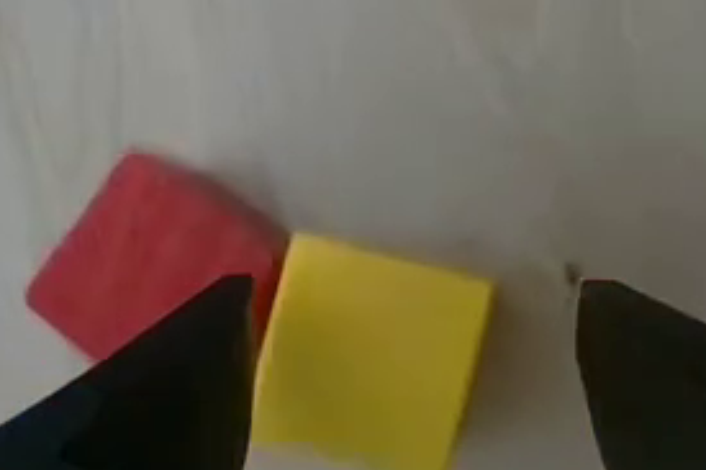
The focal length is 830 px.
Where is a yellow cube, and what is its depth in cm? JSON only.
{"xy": [378, 319], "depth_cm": 11.7}
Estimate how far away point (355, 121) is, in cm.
15.5
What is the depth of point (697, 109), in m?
0.14
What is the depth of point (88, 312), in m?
0.12
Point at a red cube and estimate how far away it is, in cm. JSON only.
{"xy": [163, 237], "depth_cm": 12.5}
